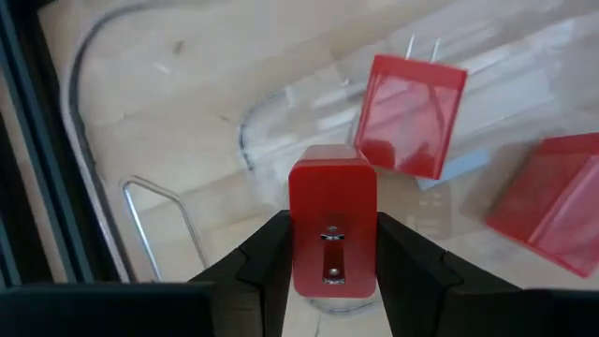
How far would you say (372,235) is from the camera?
96 mm

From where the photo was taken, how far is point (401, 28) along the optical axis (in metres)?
0.177

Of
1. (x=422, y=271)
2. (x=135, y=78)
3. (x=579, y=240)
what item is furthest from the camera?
(x=135, y=78)

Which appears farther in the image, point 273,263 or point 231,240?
point 231,240

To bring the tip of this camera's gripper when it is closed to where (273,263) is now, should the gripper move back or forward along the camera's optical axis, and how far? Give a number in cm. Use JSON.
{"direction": "back", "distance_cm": 4.1}

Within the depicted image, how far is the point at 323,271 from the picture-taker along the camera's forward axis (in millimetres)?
97

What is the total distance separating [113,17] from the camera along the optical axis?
21.0 cm

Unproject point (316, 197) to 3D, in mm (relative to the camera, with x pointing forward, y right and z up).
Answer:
(96, 5, -8)

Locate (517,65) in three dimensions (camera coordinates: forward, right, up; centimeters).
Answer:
(16.7, 12.0, 5.9)

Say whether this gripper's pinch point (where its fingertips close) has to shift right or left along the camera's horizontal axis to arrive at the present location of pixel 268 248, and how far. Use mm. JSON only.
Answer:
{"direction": "left", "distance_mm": 18}

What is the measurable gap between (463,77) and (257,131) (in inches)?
4.63

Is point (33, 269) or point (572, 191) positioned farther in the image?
point (33, 269)

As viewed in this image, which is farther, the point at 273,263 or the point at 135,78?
the point at 135,78

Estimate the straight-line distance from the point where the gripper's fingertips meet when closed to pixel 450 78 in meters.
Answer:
0.092

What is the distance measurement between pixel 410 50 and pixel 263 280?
0.540ft

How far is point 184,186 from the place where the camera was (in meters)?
0.202

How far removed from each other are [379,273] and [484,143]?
0.393ft

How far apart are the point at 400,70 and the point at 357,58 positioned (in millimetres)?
41

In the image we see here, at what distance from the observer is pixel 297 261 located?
3.91 inches

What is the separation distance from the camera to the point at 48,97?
214mm

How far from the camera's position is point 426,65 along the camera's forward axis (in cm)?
14.5

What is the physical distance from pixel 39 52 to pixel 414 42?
10.14 inches

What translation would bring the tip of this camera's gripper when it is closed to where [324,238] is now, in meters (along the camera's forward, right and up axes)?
(-0.012, -0.003, -0.002)

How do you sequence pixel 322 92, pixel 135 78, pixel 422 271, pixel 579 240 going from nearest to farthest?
pixel 422 271 < pixel 579 240 < pixel 322 92 < pixel 135 78

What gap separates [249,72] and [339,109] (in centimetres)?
6.3

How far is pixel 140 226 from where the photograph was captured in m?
0.208

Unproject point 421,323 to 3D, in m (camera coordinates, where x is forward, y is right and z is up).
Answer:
(0.068, 0.027, -0.034)
